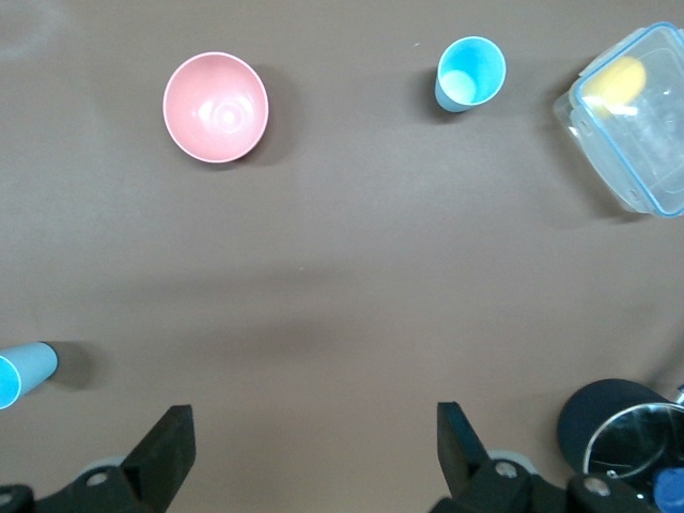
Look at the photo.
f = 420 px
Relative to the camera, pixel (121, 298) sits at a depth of 0.613m.
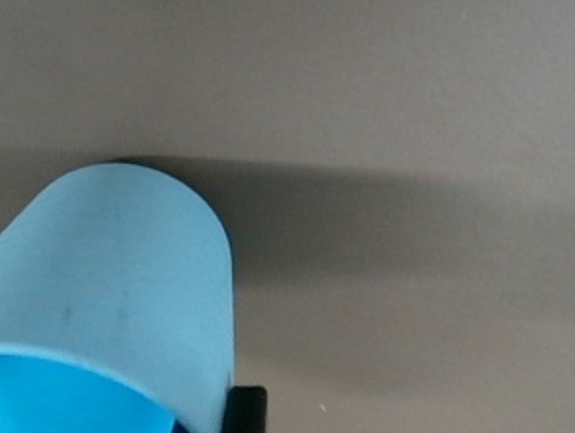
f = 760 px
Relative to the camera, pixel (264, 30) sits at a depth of 0.182m.
